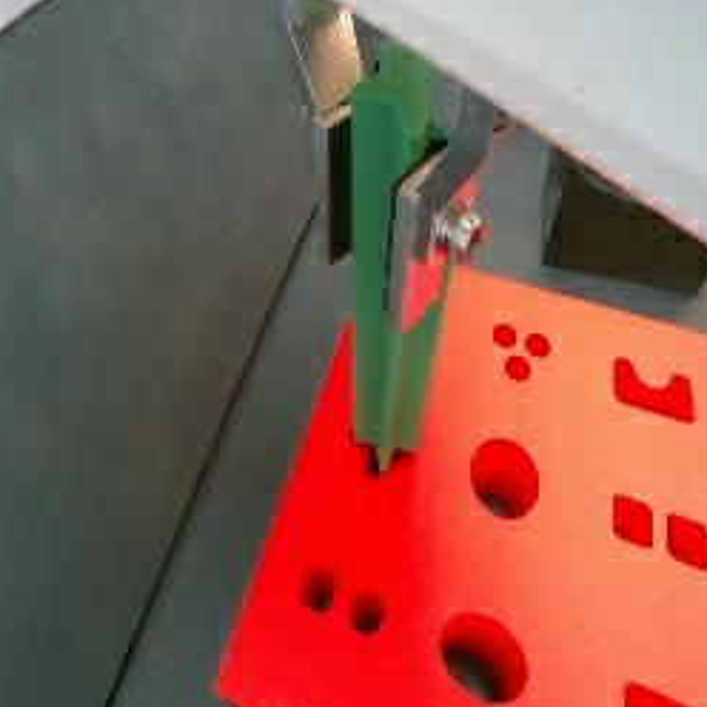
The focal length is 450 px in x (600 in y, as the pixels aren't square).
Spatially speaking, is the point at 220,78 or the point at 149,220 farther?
the point at 220,78

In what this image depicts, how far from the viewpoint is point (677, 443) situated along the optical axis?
240mm

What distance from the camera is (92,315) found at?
263 millimetres

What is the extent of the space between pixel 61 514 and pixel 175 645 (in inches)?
3.23

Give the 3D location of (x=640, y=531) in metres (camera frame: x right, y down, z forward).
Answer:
(0.146, 0.068, 0.226)

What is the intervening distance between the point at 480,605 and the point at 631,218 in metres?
0.258

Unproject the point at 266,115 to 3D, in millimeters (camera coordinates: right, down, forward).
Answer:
(-78, -159, 398)

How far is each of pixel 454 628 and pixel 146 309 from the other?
23.1 cm

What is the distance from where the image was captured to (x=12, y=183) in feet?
0.811

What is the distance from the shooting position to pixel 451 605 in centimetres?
20.5

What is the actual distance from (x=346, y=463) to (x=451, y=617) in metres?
0.078

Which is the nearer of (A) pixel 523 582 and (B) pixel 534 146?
(A) pixel 523 582

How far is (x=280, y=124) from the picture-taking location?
408mm

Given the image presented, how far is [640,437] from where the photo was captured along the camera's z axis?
0.242 m

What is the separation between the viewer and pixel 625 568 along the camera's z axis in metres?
0.210

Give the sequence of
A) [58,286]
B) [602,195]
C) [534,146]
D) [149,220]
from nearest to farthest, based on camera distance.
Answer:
[58,286] → [149,220] → [602,195] → [534,146]

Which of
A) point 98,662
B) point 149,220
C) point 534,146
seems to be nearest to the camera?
point 98,662

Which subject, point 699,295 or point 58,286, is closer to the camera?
point 58,286

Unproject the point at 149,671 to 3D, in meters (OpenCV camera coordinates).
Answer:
(-0.112, 0.132, 0.241)

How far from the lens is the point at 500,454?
0.251 m

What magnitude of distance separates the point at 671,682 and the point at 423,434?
5.24 inches

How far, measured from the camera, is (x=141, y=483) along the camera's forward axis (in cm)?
26.4

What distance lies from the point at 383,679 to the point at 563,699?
0.075 metres
